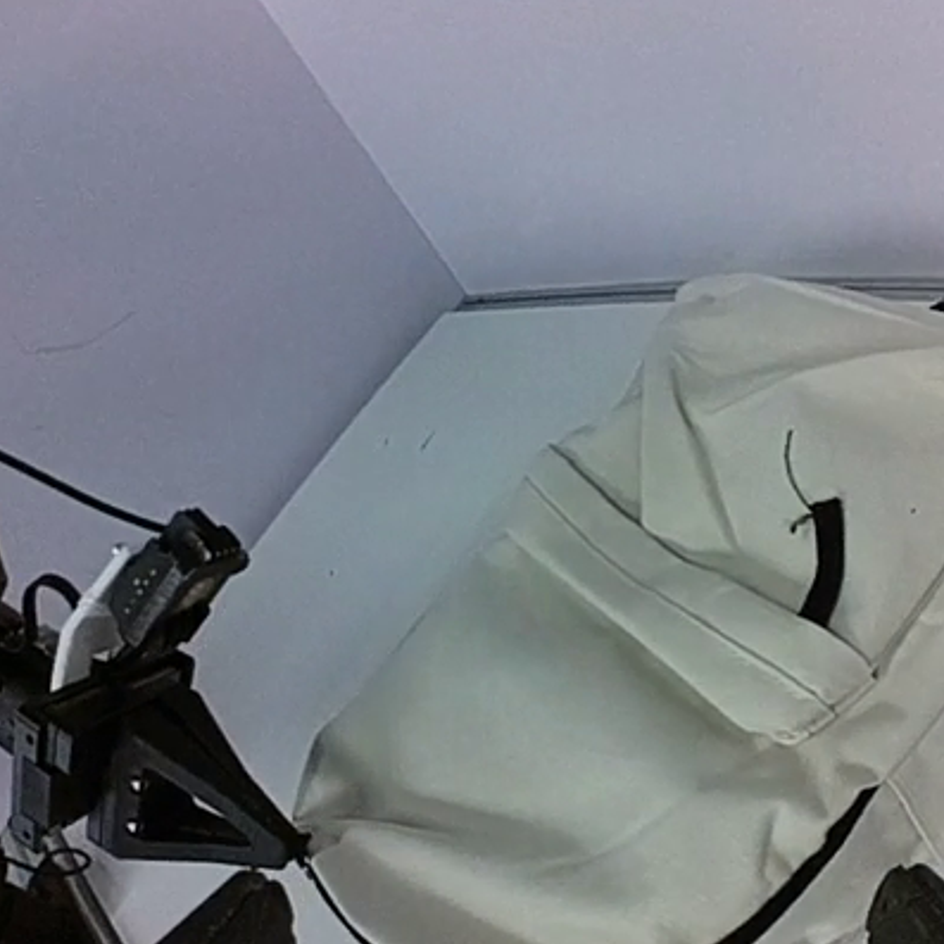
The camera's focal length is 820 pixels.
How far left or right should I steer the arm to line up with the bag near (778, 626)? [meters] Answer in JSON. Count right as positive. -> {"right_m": 0.061}
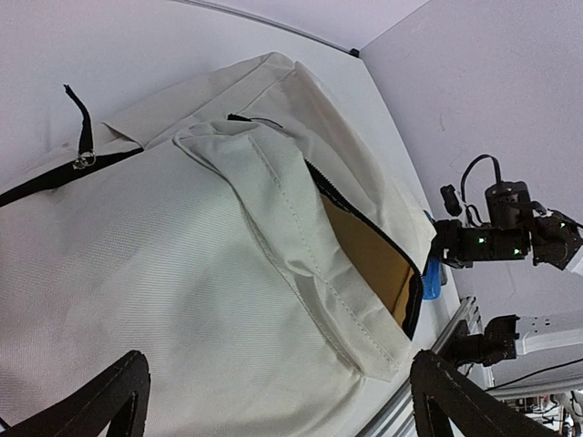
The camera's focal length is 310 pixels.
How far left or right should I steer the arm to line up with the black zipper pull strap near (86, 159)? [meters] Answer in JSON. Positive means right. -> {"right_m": -0.122}
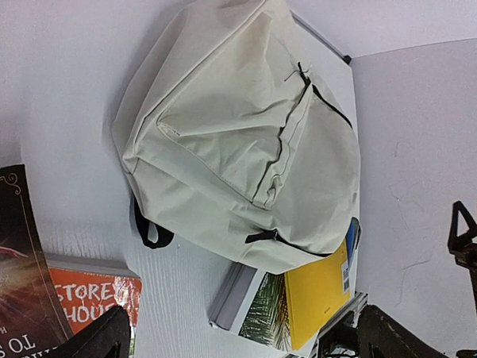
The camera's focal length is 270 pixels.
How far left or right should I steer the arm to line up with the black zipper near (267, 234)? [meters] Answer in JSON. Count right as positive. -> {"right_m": 0.022}
